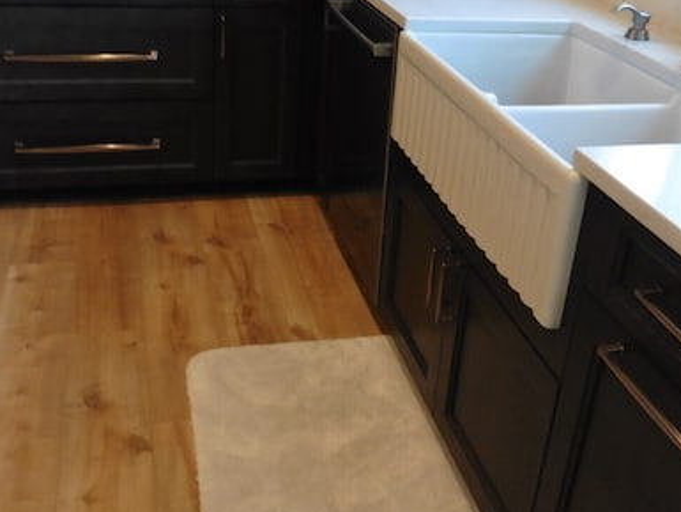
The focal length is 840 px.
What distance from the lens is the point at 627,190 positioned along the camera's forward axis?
3.40 ft

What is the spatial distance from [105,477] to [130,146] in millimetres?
1357

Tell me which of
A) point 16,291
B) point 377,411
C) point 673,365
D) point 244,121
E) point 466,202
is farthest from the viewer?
point 244,121

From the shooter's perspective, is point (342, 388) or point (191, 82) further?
point (191, 82)

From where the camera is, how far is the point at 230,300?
2.41 meters

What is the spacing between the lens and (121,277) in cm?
249

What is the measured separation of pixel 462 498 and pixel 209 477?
530 millimetres

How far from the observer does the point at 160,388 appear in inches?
80.5

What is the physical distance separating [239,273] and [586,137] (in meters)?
1.32

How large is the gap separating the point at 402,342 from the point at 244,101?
45.6 inches

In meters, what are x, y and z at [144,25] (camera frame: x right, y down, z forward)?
(-0.63, -0.73, 2.64)

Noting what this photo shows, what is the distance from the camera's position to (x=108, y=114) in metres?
2.77

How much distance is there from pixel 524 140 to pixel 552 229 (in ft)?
0.50

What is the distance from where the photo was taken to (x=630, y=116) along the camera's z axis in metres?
1.51

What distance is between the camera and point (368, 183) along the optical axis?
2.25 m

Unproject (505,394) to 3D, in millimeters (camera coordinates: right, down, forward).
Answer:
(292, 244, 1494)

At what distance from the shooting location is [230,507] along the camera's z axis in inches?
67.2

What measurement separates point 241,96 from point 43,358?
1.14 m

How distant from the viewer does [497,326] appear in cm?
149

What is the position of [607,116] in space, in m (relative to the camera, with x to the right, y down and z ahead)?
(0.48, -0.25, 1.48)

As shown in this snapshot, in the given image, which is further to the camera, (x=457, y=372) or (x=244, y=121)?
(x=244, y=121)

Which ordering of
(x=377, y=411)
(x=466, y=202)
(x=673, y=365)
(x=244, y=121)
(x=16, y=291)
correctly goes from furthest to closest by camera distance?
1. (x=244, y=121)
2. (x=16, y=291)
3. (x=377, y=411)
4. (x=466, y=202)
5. (x=673, y=365)

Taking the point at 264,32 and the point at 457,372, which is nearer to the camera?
the point at 457,372
